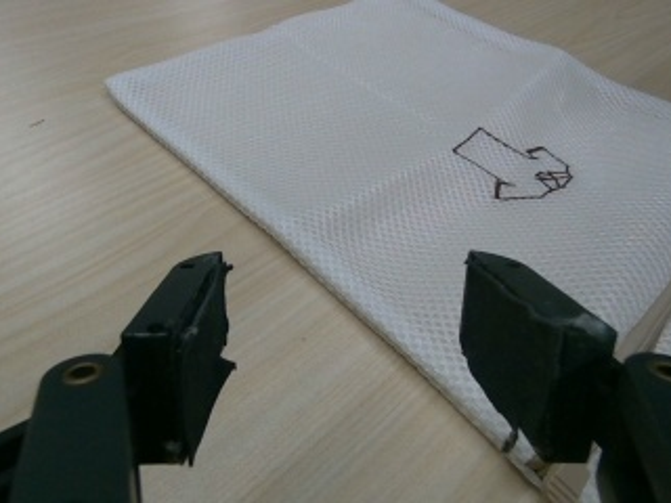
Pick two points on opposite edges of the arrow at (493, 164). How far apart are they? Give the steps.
Physical size ≈ 6.7 cm
Opposite edges: (453, 152), (563, 186)
Size in pixels = √((563 - 453)² + (186 - 152)²) = 115 px
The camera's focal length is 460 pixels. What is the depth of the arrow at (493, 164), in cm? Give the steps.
Distance = focal length · physical size / size in pixels = 460 · 6.7 / 115 = 26.8 cm
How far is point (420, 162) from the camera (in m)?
0.271
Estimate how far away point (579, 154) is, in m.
0.290
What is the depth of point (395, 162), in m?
0.269
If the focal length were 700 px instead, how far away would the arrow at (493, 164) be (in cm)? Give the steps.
Distance = focal length · physical size / size in pixels = 700 · 6.7 / 115 = 40.8 cm
